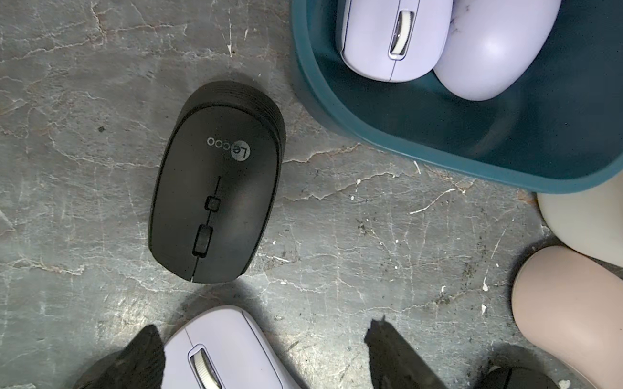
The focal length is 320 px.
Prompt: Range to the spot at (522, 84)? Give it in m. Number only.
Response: 0.21

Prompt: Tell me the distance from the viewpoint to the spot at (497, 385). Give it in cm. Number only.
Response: 21

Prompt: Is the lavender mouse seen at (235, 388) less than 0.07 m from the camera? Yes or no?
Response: no

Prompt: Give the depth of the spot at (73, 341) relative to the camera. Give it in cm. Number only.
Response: 16

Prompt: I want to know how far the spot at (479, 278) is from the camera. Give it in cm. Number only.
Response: 22

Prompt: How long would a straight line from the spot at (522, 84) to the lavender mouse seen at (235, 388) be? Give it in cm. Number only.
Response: 22

